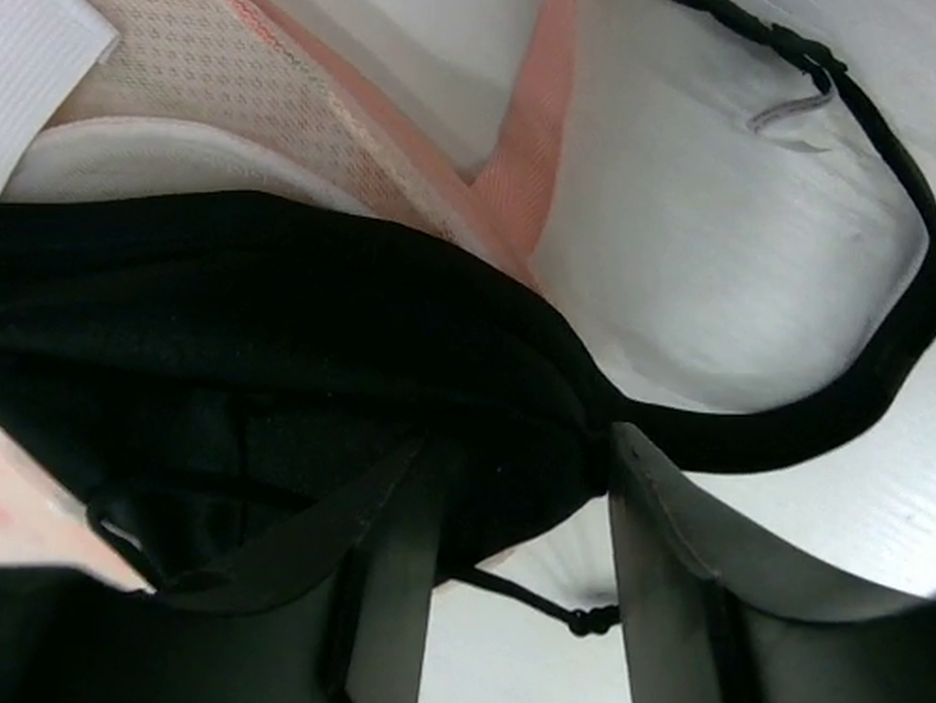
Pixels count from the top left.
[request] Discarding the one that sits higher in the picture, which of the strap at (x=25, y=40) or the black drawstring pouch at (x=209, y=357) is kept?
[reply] The black drawstring pouch
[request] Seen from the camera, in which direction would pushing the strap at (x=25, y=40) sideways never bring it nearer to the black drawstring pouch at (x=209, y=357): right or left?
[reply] Left
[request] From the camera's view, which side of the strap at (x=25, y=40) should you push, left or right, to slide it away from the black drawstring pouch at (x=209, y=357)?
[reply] Right
